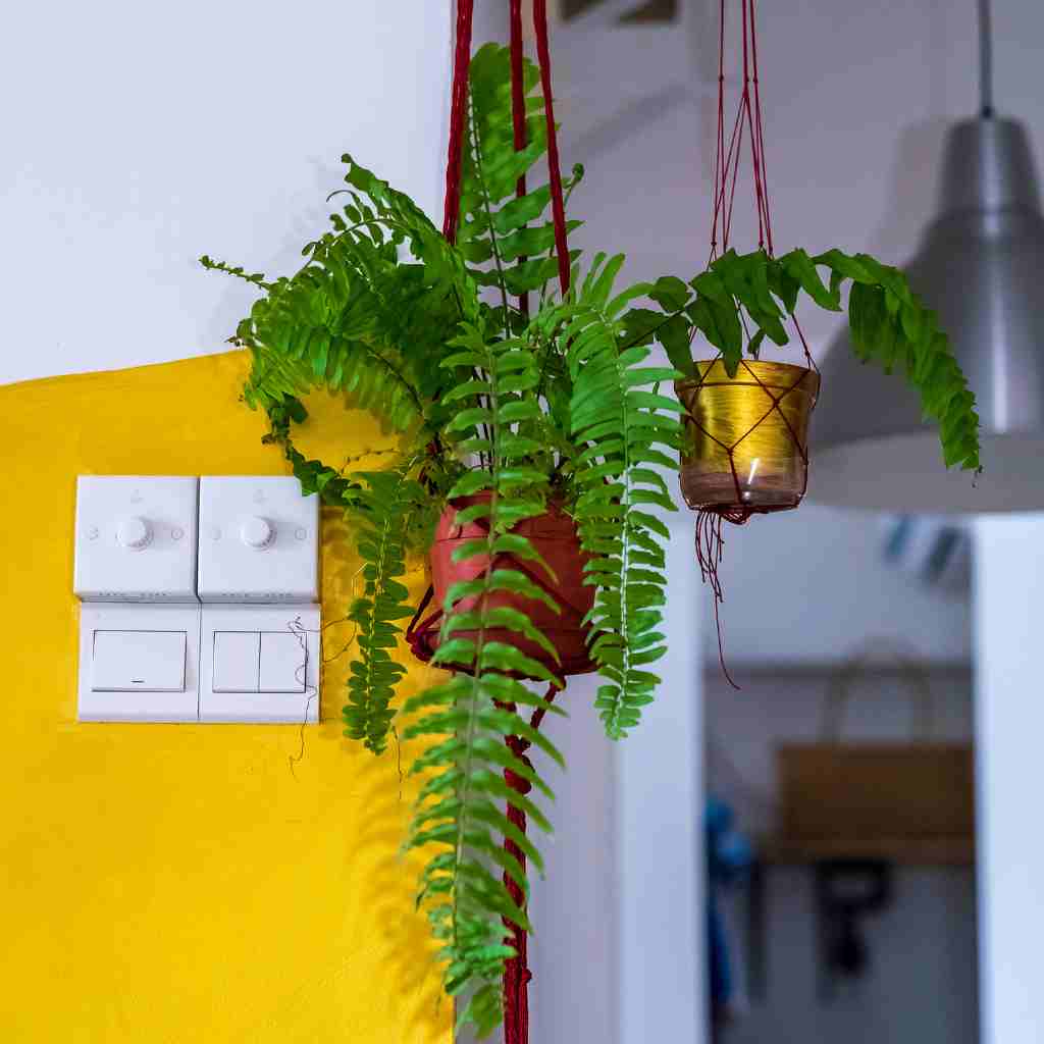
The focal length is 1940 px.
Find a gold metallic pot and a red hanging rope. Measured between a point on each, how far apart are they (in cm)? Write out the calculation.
Gold metallic pot: pixel (746, 435), depth ≈ 130.0 cm
Red hanging rope: pixel (450, 226), depth ≈ 132.0 cm
Offset across the image ≈ 24.6 cm
Depth offset = 132.0 - 130.0 = 2.0 cm
Straight-line distance = √(offset across the image² + depth offset²) = √(24.6² + 2.0²) = 24.7 cm
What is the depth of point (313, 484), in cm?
135.2
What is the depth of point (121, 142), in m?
1.455
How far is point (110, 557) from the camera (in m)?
1.363
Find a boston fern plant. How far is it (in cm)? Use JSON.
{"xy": [517, 462], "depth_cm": 124.0}
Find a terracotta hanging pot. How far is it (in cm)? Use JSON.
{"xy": [541, 616], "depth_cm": 122.2}
